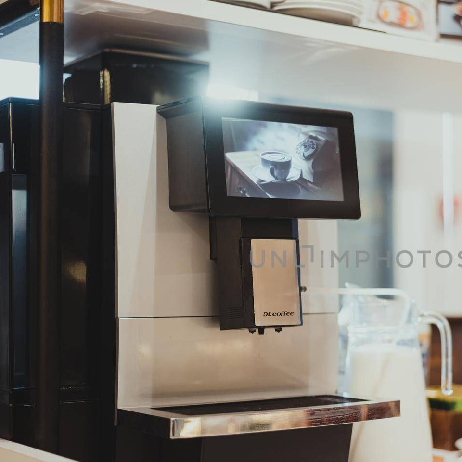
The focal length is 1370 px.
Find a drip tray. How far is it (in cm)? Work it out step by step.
Pixel: (255, 416)
Opposite edges: (116, 423), (398, 406)
Span in the image = sqrt((398 - 116)^2 + (423 - 406)^2) = 283 px
Physical span ≈ 30.4 cm
Distance from the camera = focal length * physical span / span in the image = 1370 * 30.4 / 283 = 147.2 cm
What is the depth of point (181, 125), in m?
1.536
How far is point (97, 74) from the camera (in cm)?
170.6
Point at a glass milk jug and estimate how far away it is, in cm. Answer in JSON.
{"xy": [391, 379], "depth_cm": 169.7}
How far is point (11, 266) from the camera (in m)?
1.514
